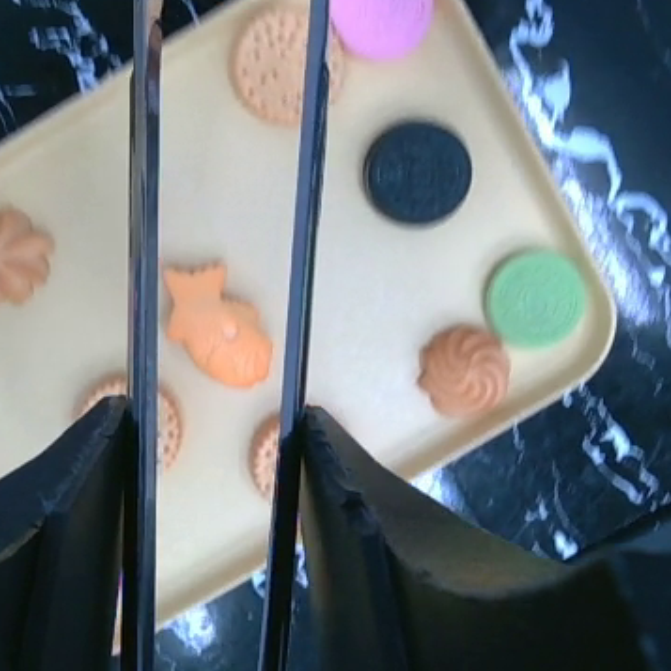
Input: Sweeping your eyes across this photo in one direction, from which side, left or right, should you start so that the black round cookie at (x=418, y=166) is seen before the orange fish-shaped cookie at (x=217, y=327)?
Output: right
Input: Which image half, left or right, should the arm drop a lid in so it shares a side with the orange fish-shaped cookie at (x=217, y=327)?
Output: left
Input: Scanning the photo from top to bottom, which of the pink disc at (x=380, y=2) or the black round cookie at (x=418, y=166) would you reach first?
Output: the pink disc
